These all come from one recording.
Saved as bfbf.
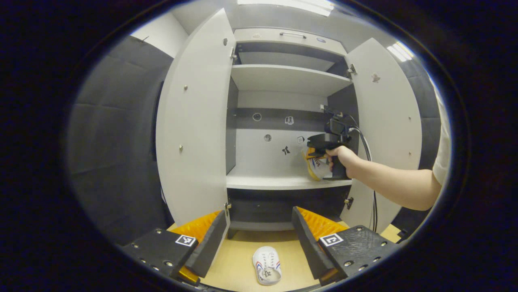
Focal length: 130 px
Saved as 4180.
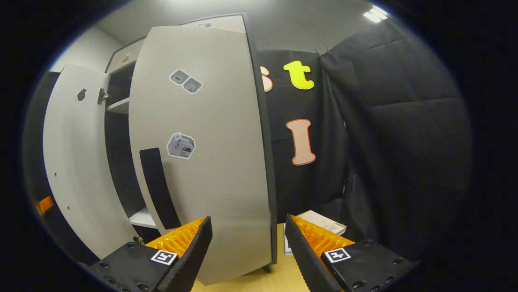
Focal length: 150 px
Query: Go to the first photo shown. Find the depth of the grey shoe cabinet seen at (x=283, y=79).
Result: 0.478 metres
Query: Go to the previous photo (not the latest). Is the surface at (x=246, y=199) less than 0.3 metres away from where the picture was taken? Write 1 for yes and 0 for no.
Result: 0
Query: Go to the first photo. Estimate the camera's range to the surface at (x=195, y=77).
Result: 0.174 metres
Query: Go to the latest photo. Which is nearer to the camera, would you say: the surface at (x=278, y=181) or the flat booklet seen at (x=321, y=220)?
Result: the flat booklet seen at (x=321, y=220)
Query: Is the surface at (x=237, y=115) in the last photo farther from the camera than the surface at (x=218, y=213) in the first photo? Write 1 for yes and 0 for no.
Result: 1
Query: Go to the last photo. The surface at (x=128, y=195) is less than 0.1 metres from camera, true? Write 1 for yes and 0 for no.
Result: 0
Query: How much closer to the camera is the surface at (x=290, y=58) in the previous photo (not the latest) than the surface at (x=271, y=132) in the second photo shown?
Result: 0.299 metres
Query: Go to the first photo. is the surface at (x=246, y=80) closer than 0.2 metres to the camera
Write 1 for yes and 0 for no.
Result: 0
